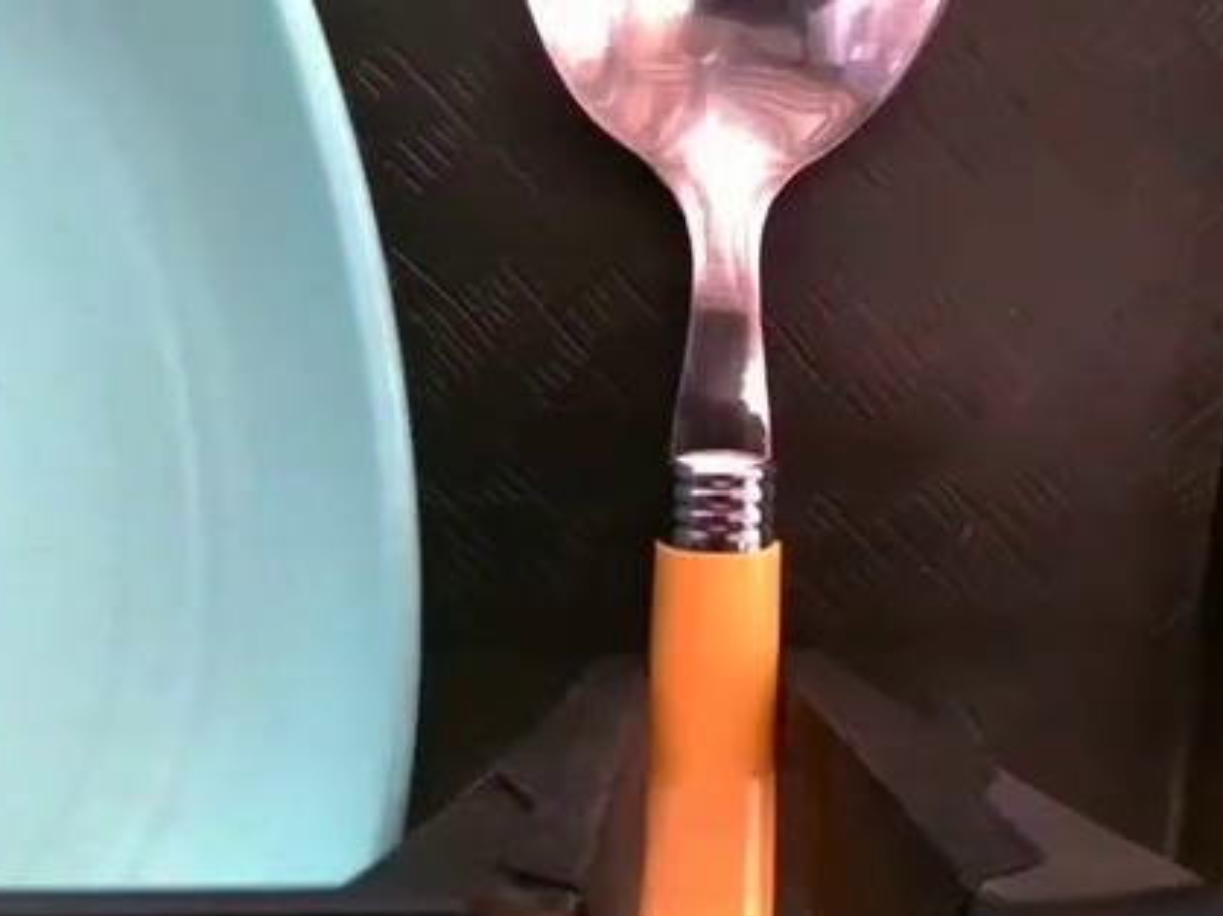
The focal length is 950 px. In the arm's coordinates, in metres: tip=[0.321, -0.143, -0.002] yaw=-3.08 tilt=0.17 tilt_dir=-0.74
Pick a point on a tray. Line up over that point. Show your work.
Tray: at (996, 439)
Going straight down, the gripper lands at: (721, 690)
Gap right in the picture ≈ 0.031 m
Gap up in the picture ≈ 0.028 m
Picture right, in the arm's axes = (cos(yaw), sin(yaw)) = (cos(-3.08), sin(-3.08)) = (-0.998, -0.062)
Picture up, in the arm's axes = (-sin(yaw), cos(yaw)) = (0.062, -0.998)
Move = gap right × picture right + gap up × picture up = 0.031 × (-0.998, -0.062) + 0.028 × (0.062, -0.998) = (-0.029, -0.030) m
Goal = tip + move = (0.321, -0.143) + (-0.029, -0.030) = (0.292, -0.173) m
Length of the move = √((-0.029)² + (-0.030)²) = 0.042 m
Lined up already (within 0.02 m)? 0.042 ≥ 0.02, so no
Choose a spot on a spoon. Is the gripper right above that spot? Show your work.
Spoon: at (713, 555)
Going straight down, the gripper lands at: (721, 690)
Gap right in the picture ≈ -0.001 m
Gap up in the picture ≈ 0.018 m
Picture right, in the arm's axes = (cos(yaw), sin(yaw)) = (cos(-3.08), sin(-3.08)) = (-0.998, -0.062)
Picture up, in the arm's axes = (-sin(yaw), cos(yaw)) = (0.062, -0.998)
Move = gap right × picture right + gap up × picture up = -0.001 × (-0.998, -0.062) + 0.018 × (0.062, -0.998) = (0.002, -0.018) m
Goal = tip + move = (0.321, -0.143) + (0.002, -0.018) = (0.323, -0.161) m
Length of the move = √(0.002² + (-0.018)²) = 0.018 m
Lined up (within 0.02 m)? 0.018 < 0.02, so yes
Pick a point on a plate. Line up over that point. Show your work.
Plate: at (27, 439)
Going straight down, the gripper lands at: (721, 690)
Gap right in the picture ≈ -0.077 m
Gap up in the picture ≈ 0.028 m
Picture right, in the arm's axes = (cos(yaw), sin(yaw)) = (cos(-3.08), sin(-3.08)) = (-0.998, -0.062)
Picture up, in the arm's axes = (-sin(yaw), cos(yaw)) = (0.062, -0.998)
Move = gap right × picture right + gap up × picture up = -0.077 × (-0.998, -0.062) + 0.028 × (0.062, -0.998) = (0.079, -0.023) m
Goal = tip + move = (0.321, -0.143) + (0.079, -0.023) = (0.400, -0.166) m
Length of the move = √(0.079² + (-0.023)²) = 0.082 m
Lined up already (within 0.02 m)? 0.082 ≥ 0.02, so no
